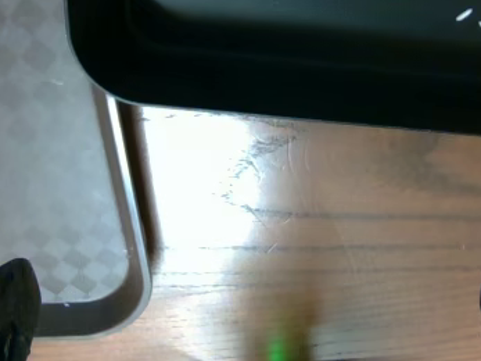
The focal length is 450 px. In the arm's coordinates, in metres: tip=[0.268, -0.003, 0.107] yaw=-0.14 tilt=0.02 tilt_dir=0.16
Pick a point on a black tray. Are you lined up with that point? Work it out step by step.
Black tray: pixel (222, 24)
Where the gripper would land: (247, 99)
Error right in the picture ≈ -0.010 m
Error up in the picture ≈ 0.034 m
Picture right, in the arm's axes = (cos(yaw), sin(yaw)) = (cos(-0.14), sin(-0.14)) = (0.990, -0.140)
Picture up, in the arm's axes = (-sin(yaw), cos(yaw)) = (0.140, 0.990)
Move = error right × picture right + error up × picture up = -0.010 × (0.990, -0.140) + 0.034 × (0.140, 0.990) = (-0.005, 0.035) m
New position = tip + move = (0.268, -0.003) + (-0.005, 0.035) = (0.263, 0.032) m
Distance to move = √((-0.005)² + 0.035²) = 0.035 m
Lined up (within 0.02 m)? 0.035 ≥ 0.02, so no
